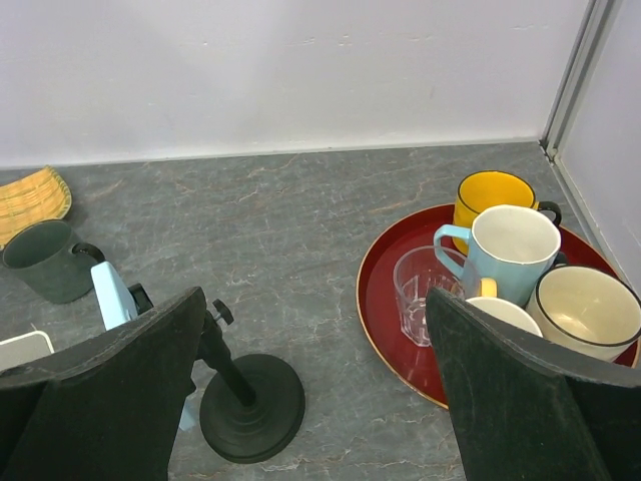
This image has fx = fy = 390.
Relative to the TCP, is the round black stand @ (250, 433) off to the right? nope
What forward advance puts the fingertips level with the round black stand @ (250, 433)? about 1.0 inches
How far is the red tray @ (413, 363) in front of your fingers, counting only the direction they point? about 3.7 inches
